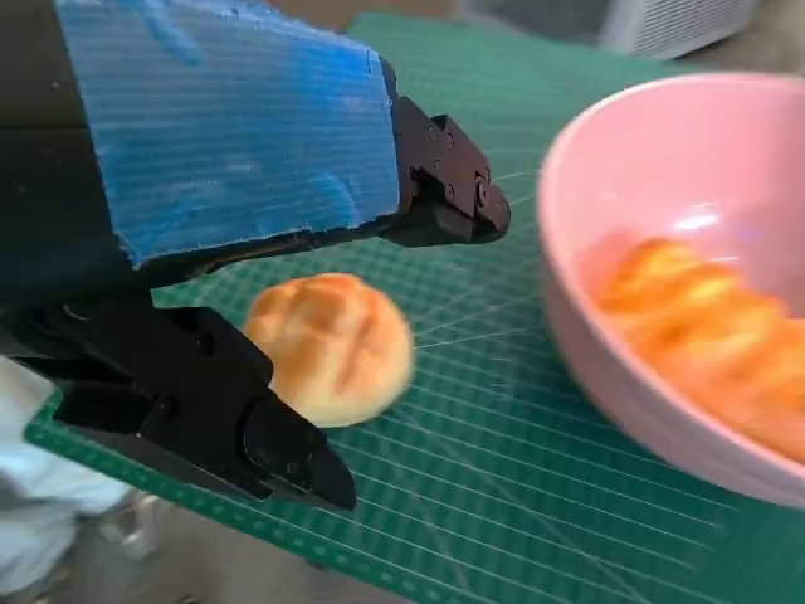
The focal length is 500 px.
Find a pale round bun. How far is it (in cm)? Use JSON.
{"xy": [336, 339], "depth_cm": 20.4}
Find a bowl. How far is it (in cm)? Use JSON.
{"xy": [692, 157], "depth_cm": 25.1}
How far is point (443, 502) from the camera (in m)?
0.212
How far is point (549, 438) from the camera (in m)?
0.228
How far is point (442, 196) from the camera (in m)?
0.107
